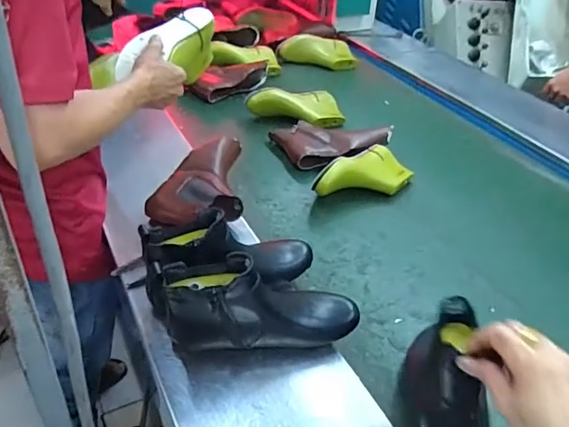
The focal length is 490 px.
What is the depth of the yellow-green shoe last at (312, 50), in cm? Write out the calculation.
Endpoints: (277, 46), (356, 60)
Real size ≈ 24.9 cm
Apparent size = √((356 − 277)² + (60 − 46)²) = 80 px
Depth = focal length × real size ÷ apparent size = 490 × 24.9 ÷ 80 = 152.5 cm
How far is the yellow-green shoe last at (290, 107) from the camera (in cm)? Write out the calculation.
Endpoints: (245, 101), (345, 118)
Real size ≈ 25.0 cm
Apparent size = √((345 − 245)² + (118 − 101)²) = 101 px
Depth = focal length × real size ÷ apparent size = 490 × 25.0 ÷ 101 = 121.3 cm
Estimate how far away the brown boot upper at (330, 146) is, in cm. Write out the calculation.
Endpoints: (268, 132), (389, 140)
Real size ≈ 27.3 cm
Apparent size = √((389 − 268)² + (140 − 132)²) = 121 px
Depth = focal length × real size ÷ apparent size = 490 × 27.3 ÷ 121 = 110.6 cm
